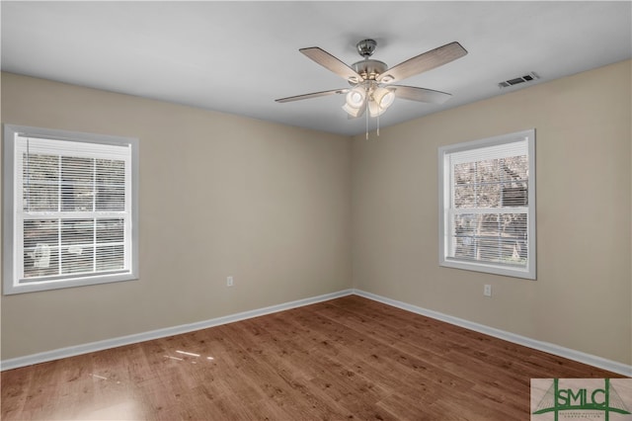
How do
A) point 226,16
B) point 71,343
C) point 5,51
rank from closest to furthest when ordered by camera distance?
point 226,16
point 5,51
point 71,343

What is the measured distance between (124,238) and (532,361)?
402 centimetres

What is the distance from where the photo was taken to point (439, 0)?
186 centimetres

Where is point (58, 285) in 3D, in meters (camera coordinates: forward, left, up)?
(2.98, 2.33, -0.68)

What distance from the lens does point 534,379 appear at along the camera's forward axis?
2.56 meters

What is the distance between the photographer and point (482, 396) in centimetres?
235

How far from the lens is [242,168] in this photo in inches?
162

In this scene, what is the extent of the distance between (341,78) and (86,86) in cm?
239

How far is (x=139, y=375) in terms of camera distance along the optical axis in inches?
106

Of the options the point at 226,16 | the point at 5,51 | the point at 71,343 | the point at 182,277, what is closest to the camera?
the point at 226,16

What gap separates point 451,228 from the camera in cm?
397

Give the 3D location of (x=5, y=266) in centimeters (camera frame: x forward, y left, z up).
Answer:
(277, 261, -47)

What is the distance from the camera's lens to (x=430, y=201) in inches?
161

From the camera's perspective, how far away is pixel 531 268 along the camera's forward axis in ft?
10.4

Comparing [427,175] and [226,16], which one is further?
[427,175]

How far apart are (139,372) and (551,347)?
365 centimetres

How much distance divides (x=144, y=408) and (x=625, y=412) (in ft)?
10.5

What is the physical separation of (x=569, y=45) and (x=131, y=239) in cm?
412

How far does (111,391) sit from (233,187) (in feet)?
7.66

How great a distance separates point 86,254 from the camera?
318 centimetres

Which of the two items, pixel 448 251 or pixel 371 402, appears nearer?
pixel 371 402

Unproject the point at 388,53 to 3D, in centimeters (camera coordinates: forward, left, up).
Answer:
(245, -54, 116)
